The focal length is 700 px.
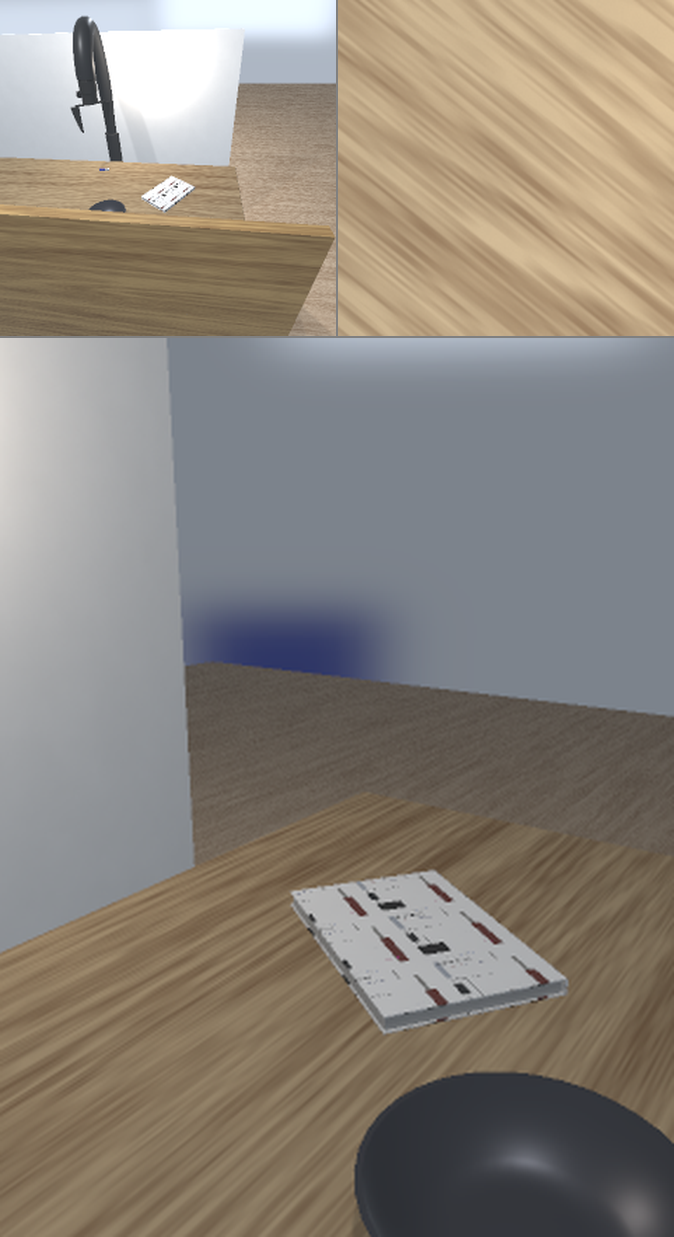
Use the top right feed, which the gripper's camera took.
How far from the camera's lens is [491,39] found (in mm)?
340

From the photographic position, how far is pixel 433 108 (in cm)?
35.2

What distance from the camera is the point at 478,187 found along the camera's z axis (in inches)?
13.81

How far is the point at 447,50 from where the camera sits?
0.35 meters

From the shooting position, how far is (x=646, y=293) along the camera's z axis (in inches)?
13.10
